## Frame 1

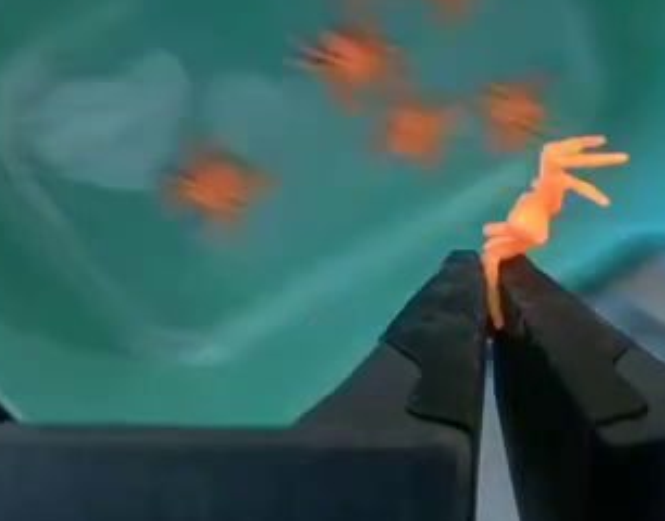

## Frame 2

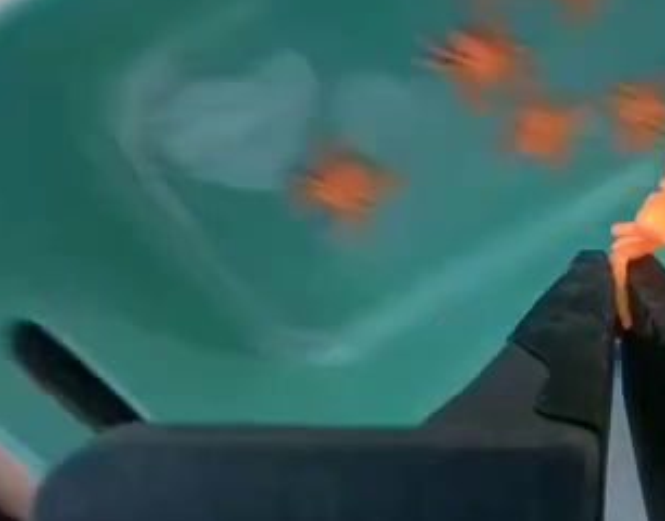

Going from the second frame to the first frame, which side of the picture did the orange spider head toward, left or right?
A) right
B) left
B)
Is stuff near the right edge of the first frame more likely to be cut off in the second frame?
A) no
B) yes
B)
